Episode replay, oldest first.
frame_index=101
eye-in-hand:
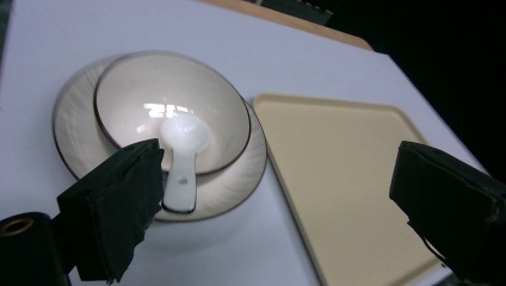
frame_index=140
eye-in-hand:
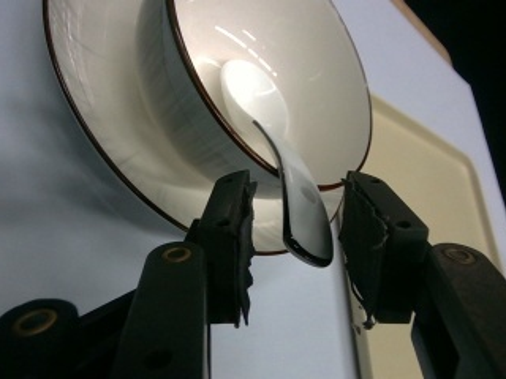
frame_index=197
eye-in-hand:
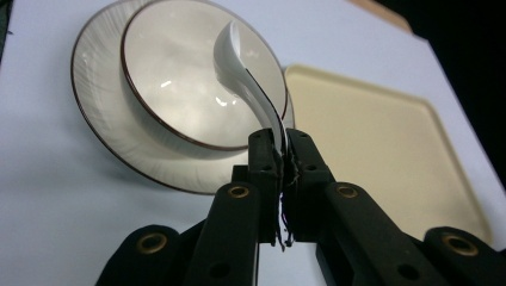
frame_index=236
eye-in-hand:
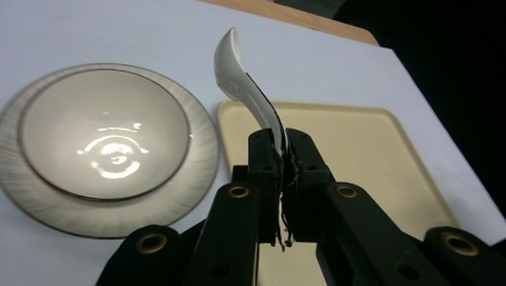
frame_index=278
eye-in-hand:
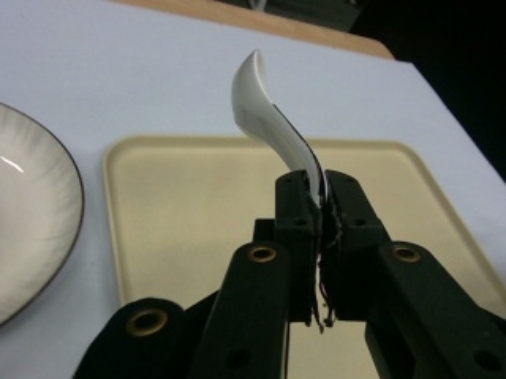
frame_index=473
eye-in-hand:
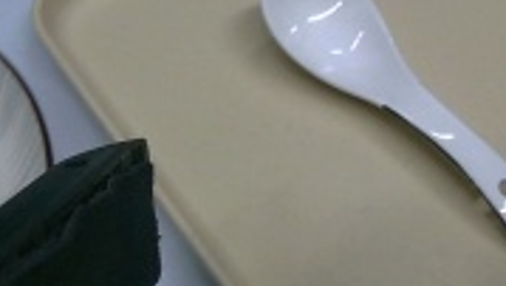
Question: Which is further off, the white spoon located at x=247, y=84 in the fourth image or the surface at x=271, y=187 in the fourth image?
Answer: white spoon located at x=247, y=84 in the fourth image

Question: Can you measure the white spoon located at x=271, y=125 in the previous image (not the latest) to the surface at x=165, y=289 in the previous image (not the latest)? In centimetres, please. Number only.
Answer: 16.0

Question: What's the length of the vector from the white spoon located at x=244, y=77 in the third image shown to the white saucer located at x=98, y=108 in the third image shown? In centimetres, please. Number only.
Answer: 10.7

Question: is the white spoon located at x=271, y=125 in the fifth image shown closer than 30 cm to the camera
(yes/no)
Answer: Yes

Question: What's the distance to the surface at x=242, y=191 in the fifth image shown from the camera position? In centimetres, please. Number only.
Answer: 31.4

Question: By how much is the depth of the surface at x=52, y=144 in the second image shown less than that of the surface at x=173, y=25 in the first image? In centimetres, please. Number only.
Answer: 22.9

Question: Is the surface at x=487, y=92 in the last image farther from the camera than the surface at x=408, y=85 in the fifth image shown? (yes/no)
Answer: No

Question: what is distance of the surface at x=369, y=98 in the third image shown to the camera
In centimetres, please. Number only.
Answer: 40.1

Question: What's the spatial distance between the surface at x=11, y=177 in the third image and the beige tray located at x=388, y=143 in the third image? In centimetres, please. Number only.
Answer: 41.1

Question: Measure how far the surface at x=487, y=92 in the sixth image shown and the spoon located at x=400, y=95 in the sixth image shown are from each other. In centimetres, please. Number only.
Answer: 4.1

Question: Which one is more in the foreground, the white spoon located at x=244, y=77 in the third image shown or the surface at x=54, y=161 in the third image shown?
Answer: white spoon located at x=244, y=77 in the third image shown

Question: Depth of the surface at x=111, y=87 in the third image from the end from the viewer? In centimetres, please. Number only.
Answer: 22.2

